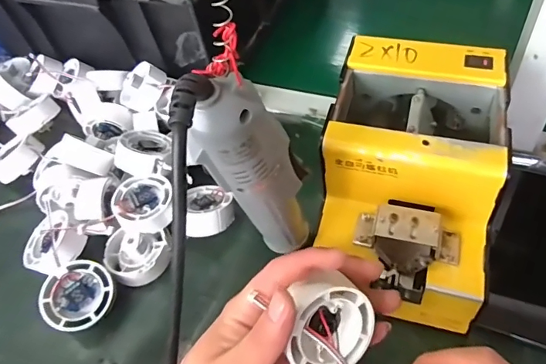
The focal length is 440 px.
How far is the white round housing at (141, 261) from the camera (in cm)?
40.2
